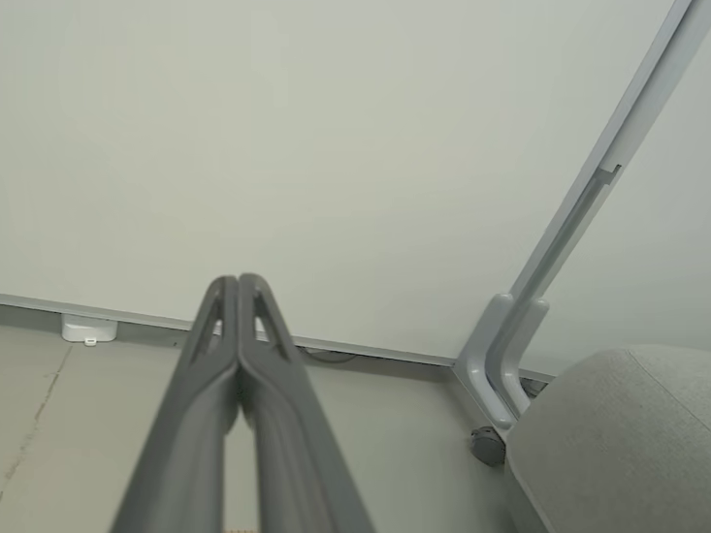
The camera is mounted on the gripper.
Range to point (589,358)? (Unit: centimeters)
70.0cm.
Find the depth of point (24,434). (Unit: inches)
22.5in.
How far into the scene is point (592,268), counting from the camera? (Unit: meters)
0.958m.
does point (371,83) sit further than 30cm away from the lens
Yes.
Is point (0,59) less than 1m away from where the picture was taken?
Yes.
